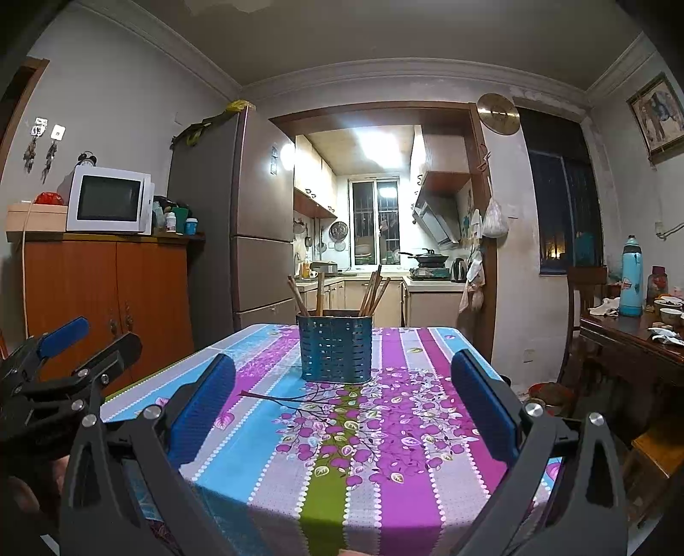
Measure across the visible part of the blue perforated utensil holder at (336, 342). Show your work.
True size: about 14.1 cm
Opposite edges: (300, 347), (371, 347)
Apparent size = 371 - 300 = 71 px
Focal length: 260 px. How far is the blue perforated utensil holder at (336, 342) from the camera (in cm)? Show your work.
Distance from the camera = focal length * true size / apparent size = 260 * 14.1 / 71 = 51.6 cm
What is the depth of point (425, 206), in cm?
251.7
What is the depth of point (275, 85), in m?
1.646
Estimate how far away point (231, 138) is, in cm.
109.2
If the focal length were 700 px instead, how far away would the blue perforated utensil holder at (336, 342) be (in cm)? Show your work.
Distance from the camera = focal length * true size / apparent size = 700 * 14.1 / 71 = 139.0 cm
